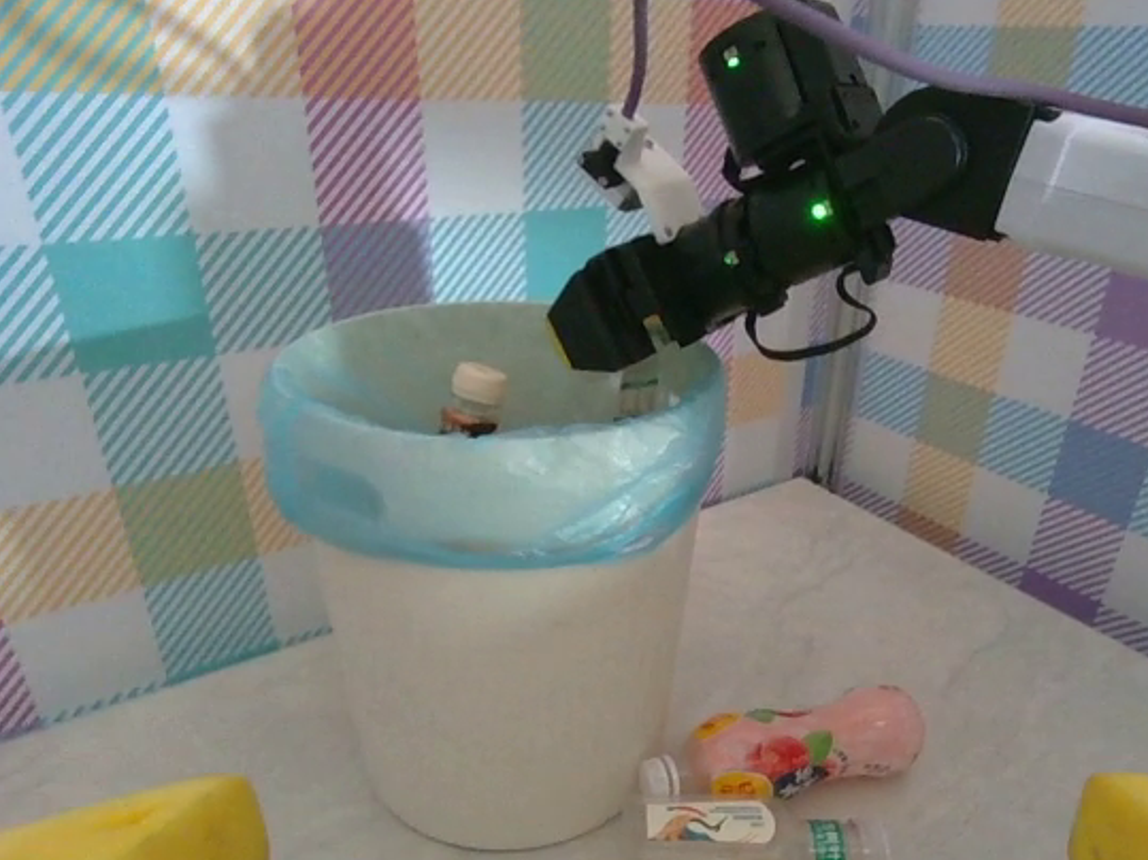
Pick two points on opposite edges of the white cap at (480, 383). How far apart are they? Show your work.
Actual span ≈ 3.2 cm
Opposite edges: (455, 376), (506, 391)
Span in the image = √((506 − 455)² + (391 − 376)²) = 53 px
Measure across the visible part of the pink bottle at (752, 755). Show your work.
Actual span ≈ 20.5 cm
Opposite edges: (639, 776), (922, 724)
Span in the image = √((922 − 639)² + (776 − 724)²) = 288 px
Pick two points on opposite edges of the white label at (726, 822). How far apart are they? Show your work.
Actual span ≈ 7.5 cm
Opposite edges: (648, 822), (774, 822)
Span in the image = 774 − 648 = 126 px
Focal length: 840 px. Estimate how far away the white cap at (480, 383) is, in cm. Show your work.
Depth = focal length × actual span / span in the image = 840 × 3.2 / 53 = 50.7 cm
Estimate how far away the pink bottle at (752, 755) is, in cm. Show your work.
Depth = focal length × actual span / span in the image = 840 × 20.5 / 288 = 59.8 cm
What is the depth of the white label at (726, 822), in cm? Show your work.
Depth = focal length × actual span / span in the image = 840 × 7.5 / 126 = 50.0 cm
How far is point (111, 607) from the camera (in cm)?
64.3
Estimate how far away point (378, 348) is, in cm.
55.8
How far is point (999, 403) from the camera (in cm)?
90.6
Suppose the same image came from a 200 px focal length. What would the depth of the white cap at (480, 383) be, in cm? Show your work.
Depth = focal length × actual span / span in the image = 200 × 3.2 / 53 = 12.1 cm
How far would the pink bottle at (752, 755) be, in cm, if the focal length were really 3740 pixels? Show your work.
Depth = focal length × actual span / span in the image = 3740 × 20.5 / 288 = 266.2 cm
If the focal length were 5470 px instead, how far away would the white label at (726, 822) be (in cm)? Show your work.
Depth = focal length × actual span / span in the image = 5470 × 7.5 / 126 = 325.6 cm
